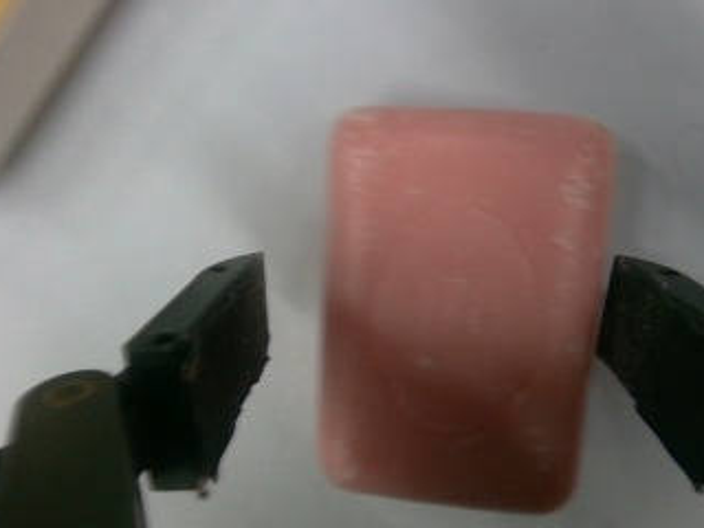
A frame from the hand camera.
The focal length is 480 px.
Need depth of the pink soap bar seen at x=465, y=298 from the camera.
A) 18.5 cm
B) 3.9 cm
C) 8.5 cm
C)

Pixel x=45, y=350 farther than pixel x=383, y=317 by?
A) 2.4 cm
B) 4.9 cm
B)

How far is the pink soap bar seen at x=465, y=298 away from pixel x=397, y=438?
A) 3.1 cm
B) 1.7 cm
A)

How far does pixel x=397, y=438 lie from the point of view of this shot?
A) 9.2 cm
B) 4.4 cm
A)

